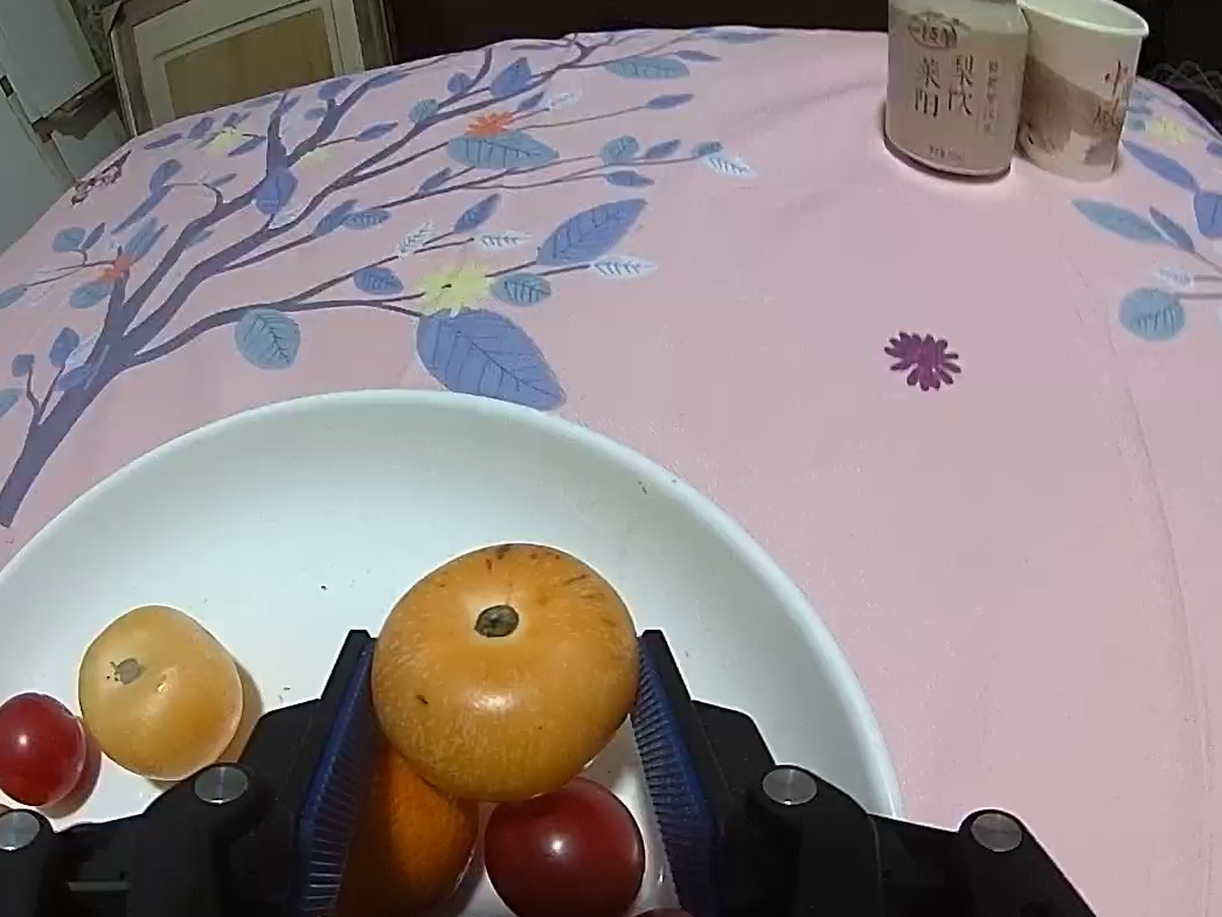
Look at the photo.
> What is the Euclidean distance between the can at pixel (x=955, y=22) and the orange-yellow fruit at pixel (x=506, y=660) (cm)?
The distance from the can at pixel (x=955, y=22) to the orange-yellow fruit at pixel (x=506, y=660) is 29.3 centimeters.
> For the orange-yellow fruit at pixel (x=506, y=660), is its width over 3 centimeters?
yes
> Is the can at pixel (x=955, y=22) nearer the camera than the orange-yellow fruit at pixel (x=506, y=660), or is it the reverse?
Between the can at pixel (x=955, y=22) and the orange-yellow fruit at pixel (x=506, y=660), the lens is nearest to the orange-yellow fruit.
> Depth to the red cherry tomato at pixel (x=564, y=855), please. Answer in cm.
In this image, the depth of the red cherry tomato at pixel (x=564, y=855) is roughly 11.2 centimeters.
